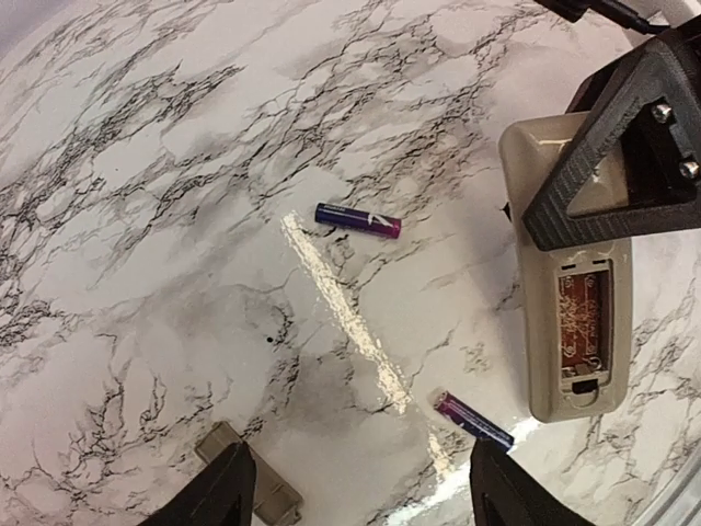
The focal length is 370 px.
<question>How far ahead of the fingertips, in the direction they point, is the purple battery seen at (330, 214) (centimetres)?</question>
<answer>around 11.3 cm</answer>
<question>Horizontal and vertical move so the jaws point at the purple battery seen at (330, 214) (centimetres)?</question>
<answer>1.5 cm left, 3.8 cm up</answer>
